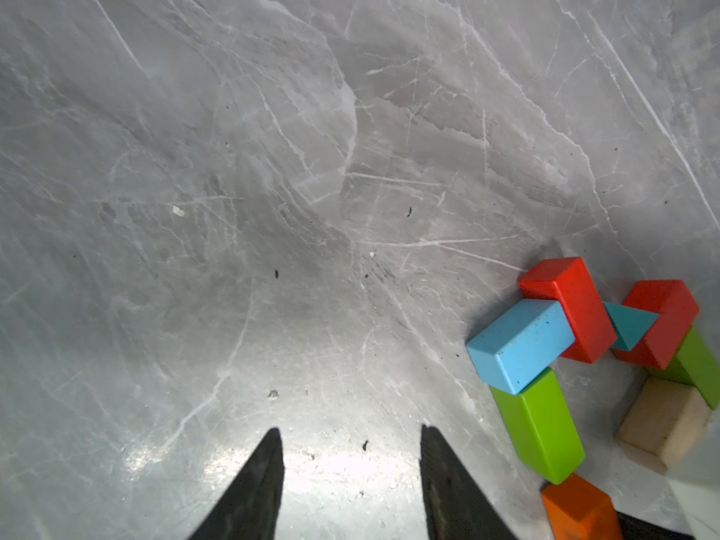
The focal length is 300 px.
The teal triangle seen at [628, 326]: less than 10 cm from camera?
No
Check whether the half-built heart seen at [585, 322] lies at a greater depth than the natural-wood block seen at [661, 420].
No
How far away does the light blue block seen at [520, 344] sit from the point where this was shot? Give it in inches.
7.0 in
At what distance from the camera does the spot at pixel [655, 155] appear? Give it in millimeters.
263 mm
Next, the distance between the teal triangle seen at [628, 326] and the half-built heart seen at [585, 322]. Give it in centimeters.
4.0 cm
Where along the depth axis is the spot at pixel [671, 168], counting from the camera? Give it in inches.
10.6 in
